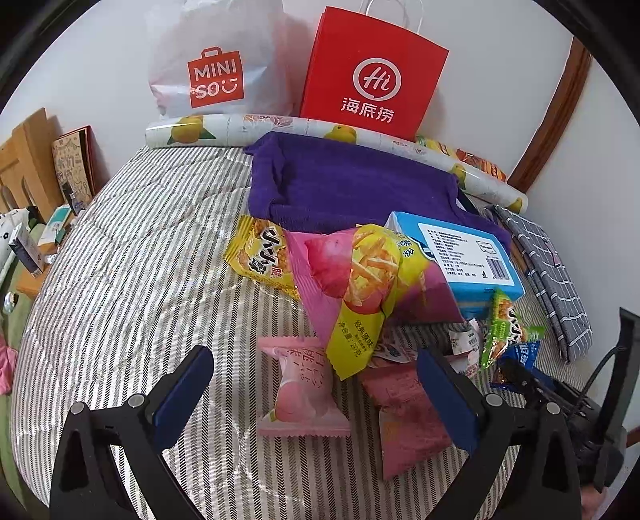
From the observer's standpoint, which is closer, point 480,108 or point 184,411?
point 184,411

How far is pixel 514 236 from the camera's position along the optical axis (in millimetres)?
344

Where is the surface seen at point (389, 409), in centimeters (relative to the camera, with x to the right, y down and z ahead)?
(4.5, 7.9, 12.9)

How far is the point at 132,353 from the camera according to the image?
0.141 metres

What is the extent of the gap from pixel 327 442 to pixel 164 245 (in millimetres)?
222

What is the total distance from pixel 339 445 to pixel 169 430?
0.386 feet

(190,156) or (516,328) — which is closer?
(516,328)

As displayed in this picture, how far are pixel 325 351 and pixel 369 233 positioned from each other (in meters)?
0.070

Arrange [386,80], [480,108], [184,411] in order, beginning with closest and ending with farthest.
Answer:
[184,411] < [386,80] < [480,108]

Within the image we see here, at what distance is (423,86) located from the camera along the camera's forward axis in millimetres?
308

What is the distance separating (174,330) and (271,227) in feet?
0.352

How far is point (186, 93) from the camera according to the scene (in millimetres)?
273

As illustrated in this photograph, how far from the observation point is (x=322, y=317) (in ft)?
0.458

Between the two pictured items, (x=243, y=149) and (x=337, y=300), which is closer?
(x=337, y=300)

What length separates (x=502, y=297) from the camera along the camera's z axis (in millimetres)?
181

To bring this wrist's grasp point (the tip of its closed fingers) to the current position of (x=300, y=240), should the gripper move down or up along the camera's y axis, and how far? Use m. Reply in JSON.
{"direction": "up", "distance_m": 0.060}

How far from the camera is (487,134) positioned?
46.5cm

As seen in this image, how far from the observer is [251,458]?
0.401 feet

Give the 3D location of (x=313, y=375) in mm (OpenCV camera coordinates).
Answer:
(-1, 56, 135)

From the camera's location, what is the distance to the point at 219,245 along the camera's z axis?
0.726 feet

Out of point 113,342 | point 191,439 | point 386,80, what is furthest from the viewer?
point 386,80

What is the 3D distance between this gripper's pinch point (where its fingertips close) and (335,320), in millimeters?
17

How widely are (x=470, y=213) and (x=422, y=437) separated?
35.6 cm

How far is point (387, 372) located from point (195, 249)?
19.2 cm

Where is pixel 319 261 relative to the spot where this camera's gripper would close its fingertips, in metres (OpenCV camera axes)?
(0.003, -0.045, 0.023)

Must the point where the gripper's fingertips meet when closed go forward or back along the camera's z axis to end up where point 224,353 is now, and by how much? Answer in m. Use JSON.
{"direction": "forward", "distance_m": 0.030}

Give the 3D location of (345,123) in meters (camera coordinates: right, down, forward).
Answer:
(0.054, -0.280, 0.379)
